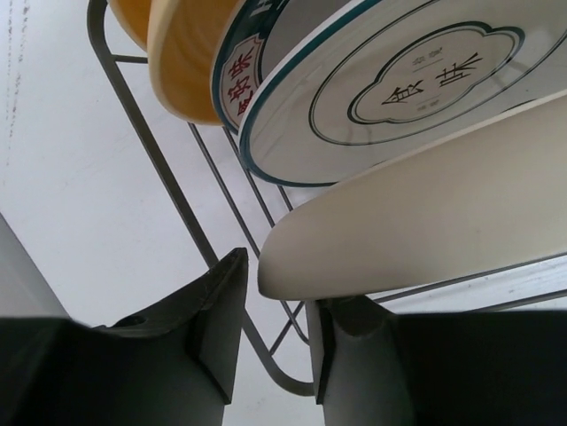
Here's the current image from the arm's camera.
- need distance point (147,258) to the plain cream round plate @ (425,222)
Roughly is fine. Don't use digits.
- Three hundred forty-two millimetres.
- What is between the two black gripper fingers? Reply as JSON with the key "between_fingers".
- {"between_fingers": "cream plate"}
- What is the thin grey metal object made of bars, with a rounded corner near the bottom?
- A wire dish rack
- For this image, determine the depth of point (507,149). Roughly is fine. Don't use digits.
- Seventy-six millimetres.
- Is the plain cream round plate @ (425,222) less than 50 millimetres away from where the picture was taken?
- No.
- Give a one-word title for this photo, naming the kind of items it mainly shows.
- Dishes
